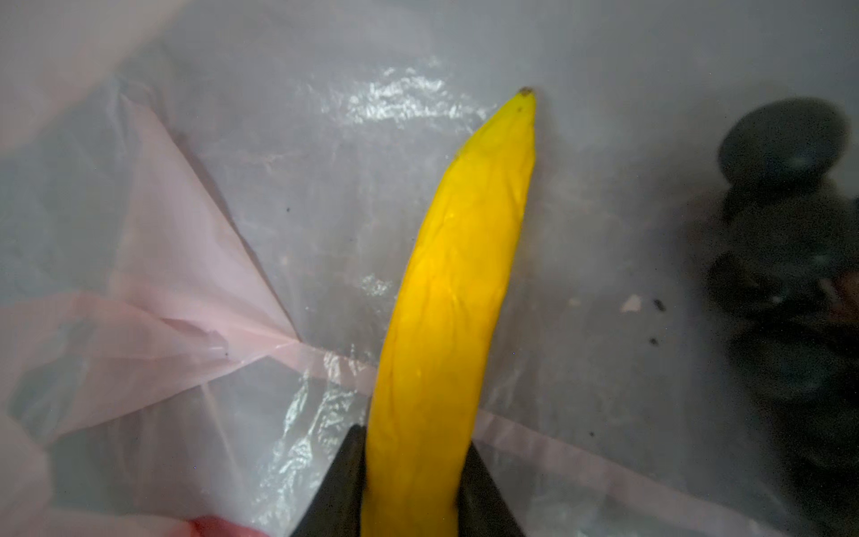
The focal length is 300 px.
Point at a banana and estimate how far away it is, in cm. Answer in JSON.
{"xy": [460, 261], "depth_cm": 7.4}
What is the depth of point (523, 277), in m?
0.09
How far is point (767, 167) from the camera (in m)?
0.07
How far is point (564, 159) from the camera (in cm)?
9.2
